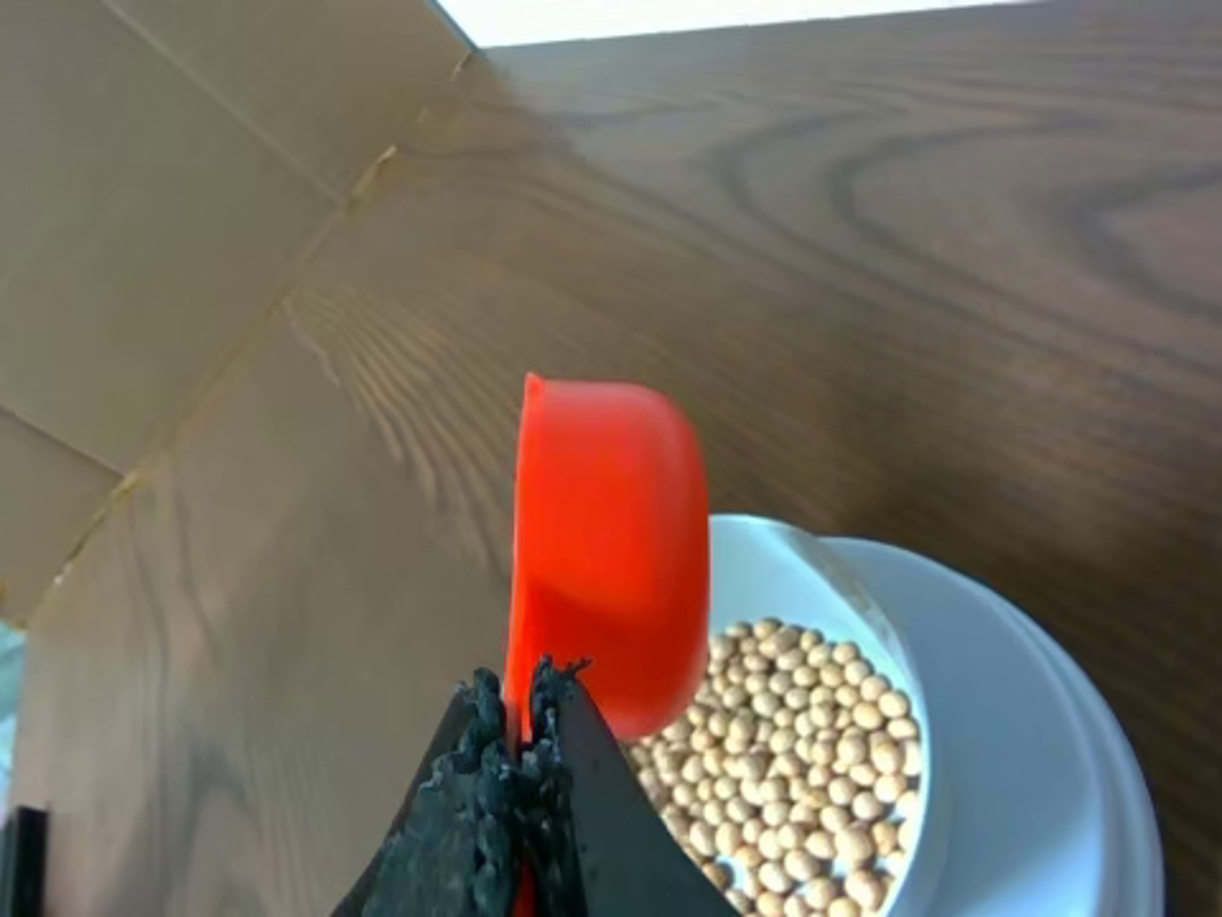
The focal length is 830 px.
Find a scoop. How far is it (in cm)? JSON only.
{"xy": [609, 589], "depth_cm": 10.9}
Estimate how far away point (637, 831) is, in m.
0.063
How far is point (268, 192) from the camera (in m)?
0.855
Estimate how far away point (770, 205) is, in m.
0.409
